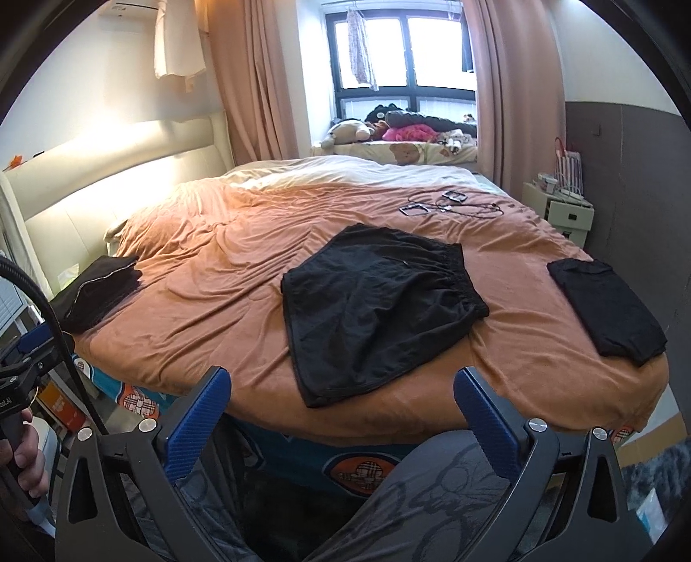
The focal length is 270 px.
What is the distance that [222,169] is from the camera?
1.690m

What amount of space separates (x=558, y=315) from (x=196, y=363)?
0.580m

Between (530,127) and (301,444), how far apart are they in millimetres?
2068

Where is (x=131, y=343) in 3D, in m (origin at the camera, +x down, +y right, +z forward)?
(0.096, -0.389, 0.383)

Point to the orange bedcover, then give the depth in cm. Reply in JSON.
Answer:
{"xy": [215, 276], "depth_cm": 56.8}

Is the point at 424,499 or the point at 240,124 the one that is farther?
the point at 240,124

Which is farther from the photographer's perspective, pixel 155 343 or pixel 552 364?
pixel 155 343

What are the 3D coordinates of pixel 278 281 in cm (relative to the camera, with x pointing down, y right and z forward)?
(-2.1, -11.9, 51.2)

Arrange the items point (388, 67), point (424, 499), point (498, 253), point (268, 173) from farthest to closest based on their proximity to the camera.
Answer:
point (388, 67) > point (268, 173) > point (498, 253) > point (424, 499)

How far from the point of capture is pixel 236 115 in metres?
1.408

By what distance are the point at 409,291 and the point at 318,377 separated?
0.193 metres

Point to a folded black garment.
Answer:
(605, 302)

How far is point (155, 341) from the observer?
38.6 cm

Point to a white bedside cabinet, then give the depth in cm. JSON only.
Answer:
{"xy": [561, 207], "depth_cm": 114.9}

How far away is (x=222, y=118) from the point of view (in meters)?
1.531

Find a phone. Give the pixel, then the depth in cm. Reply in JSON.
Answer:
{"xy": [455, 196], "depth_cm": 88.1}

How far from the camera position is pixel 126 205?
3.172ft

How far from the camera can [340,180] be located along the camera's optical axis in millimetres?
1084

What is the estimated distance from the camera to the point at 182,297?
0.505 meters

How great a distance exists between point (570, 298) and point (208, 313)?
665 mm

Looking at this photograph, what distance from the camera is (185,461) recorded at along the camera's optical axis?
6.7cm
